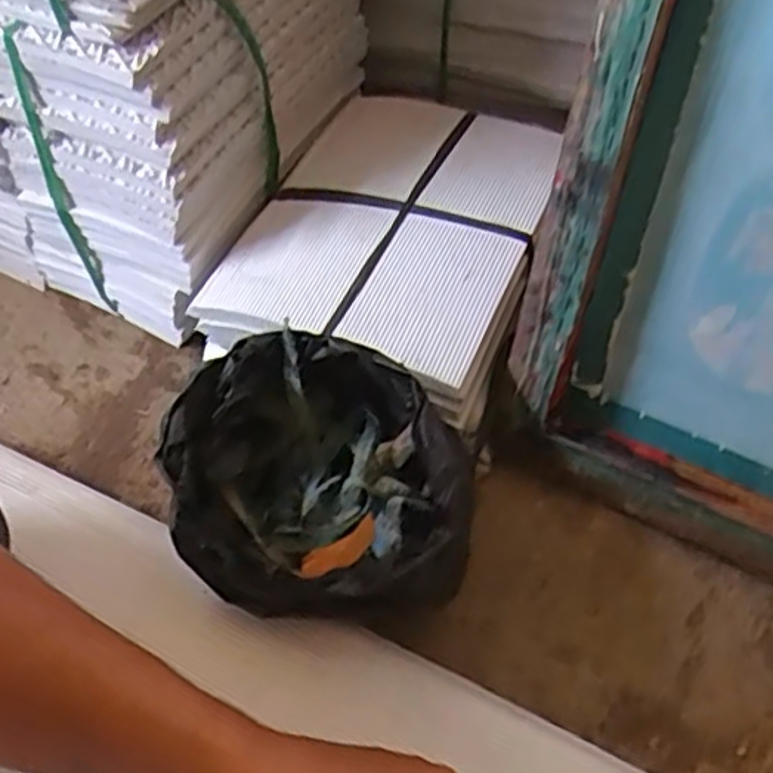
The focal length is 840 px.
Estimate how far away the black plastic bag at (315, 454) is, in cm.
49.3
